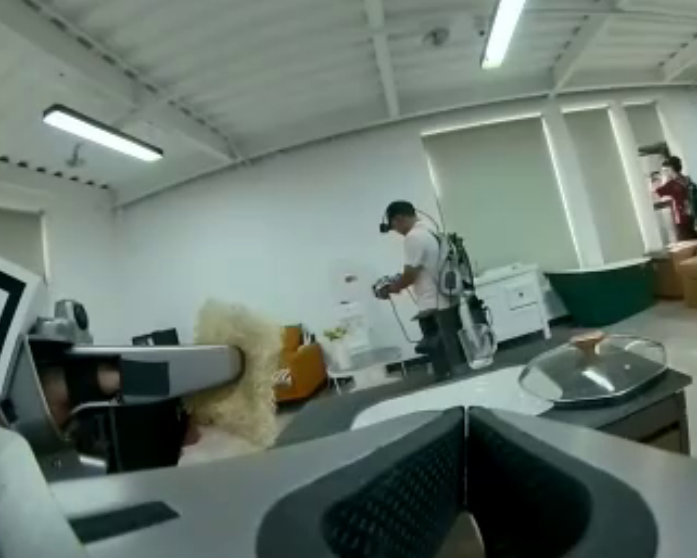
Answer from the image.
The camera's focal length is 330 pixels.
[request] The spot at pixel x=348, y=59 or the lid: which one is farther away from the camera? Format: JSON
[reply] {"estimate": "spot at pixel x=348, y=59"}
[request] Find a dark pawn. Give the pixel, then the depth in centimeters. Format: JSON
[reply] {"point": null, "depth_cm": null}
